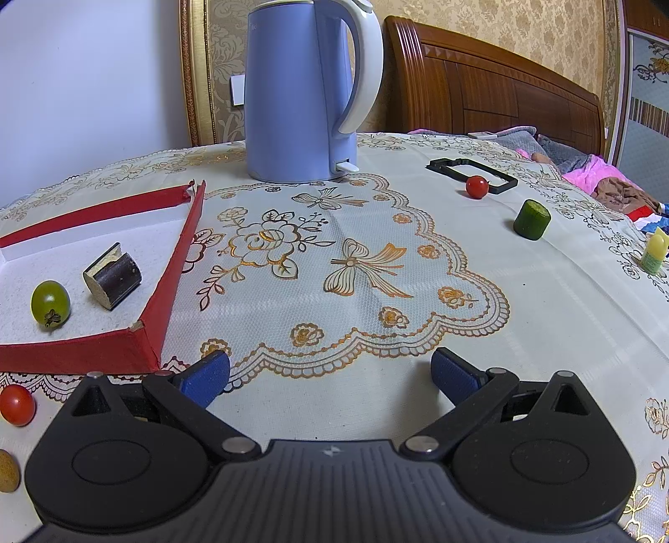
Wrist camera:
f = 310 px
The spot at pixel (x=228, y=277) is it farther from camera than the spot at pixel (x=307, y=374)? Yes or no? Yes.
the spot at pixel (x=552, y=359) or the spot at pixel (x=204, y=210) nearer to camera The spot at pixel (x=552, y=359).
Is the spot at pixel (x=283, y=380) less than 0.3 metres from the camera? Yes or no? Yes.
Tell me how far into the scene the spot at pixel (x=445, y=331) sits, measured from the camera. Around 0.170 metres.
